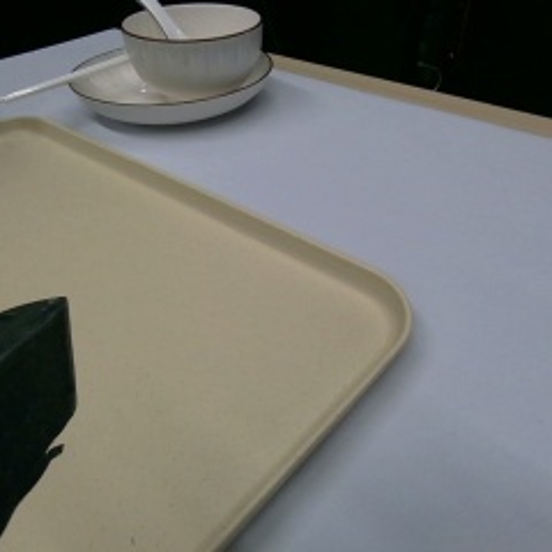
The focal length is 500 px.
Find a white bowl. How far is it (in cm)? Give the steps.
Pixel: (203, 63)
Edges: (125, 49), (261, 49)
Apparent size = 261 - 125 = 136 px
Real size ≈ 10.6 cm
Distance = focal length * real size / apparent size = 500 * 10.6 / 136 = 39.0 cm
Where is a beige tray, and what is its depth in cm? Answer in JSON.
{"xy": [240, 327], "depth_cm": 23.5}
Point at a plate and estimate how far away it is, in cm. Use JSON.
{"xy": [171, 106], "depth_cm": 38.6}
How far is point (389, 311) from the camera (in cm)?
23.4
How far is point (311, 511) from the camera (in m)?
0.17
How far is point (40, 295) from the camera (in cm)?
25.8
